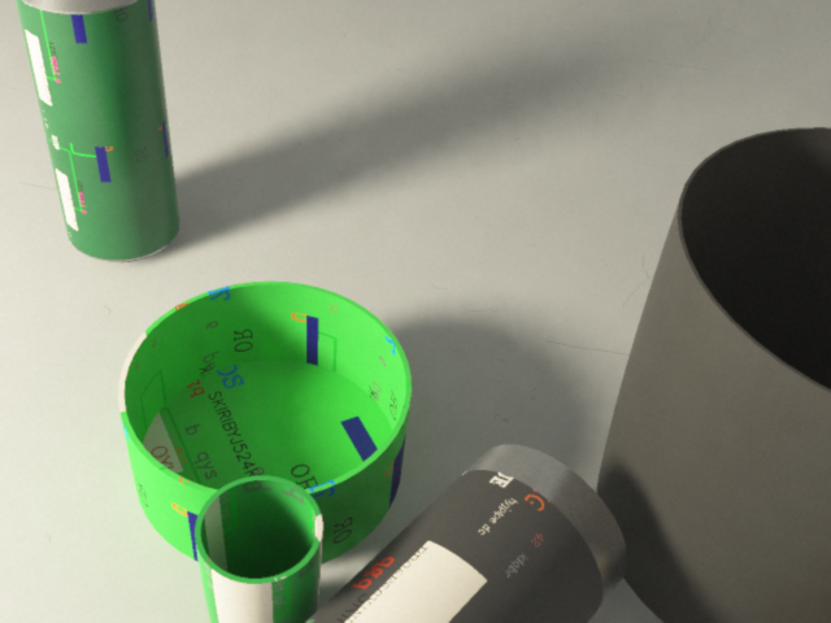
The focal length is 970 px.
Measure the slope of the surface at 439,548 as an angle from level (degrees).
20
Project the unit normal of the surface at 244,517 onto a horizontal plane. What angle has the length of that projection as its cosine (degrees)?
1
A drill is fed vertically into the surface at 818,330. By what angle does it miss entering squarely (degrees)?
88
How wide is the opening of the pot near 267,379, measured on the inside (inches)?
4
